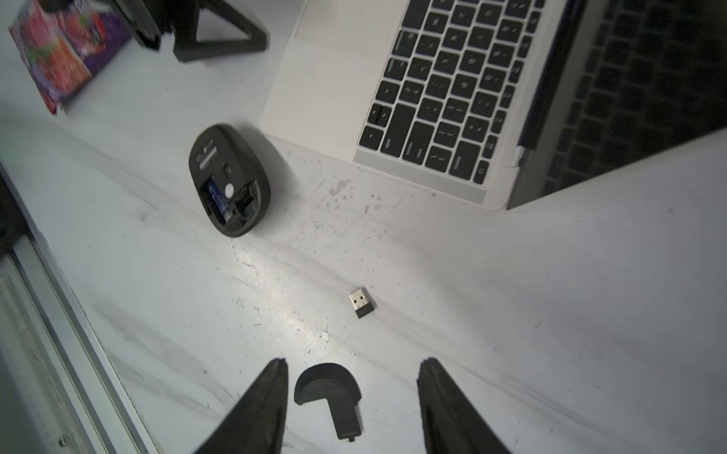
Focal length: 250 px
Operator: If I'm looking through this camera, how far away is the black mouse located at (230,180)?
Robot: Approximately 21.4 cm.
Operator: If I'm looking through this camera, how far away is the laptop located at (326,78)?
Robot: Approximately 23.7 cm.
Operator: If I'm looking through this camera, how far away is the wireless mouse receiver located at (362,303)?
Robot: Approximately 20.6 cm.
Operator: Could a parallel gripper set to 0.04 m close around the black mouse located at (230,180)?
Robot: No.
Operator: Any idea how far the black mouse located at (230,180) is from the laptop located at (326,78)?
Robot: Straight line: 12.4 cm.
